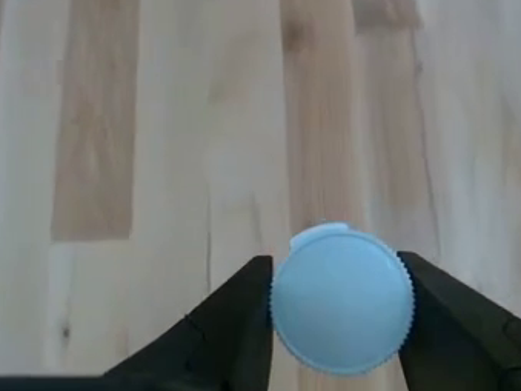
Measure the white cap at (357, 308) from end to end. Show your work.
Actual size ≈ 2.6 cm
Edges: (277, 270), (407, 332)
Apparent size = √((407 - 277)² + (332 - 270)²) = 144 px
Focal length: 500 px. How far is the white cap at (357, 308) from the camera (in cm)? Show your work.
Distance from the camera = focal length · actual size / apparent size = 500 · 2.6 / 144 = 9.0 cm
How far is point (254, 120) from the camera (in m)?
0.28
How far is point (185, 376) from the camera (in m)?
0.06
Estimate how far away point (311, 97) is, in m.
0.29
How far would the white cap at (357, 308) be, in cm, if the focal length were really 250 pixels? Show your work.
Distance from the camera = focal length · actual size / apparent size = 250 · 2.6 / 144 = 4.5 cm
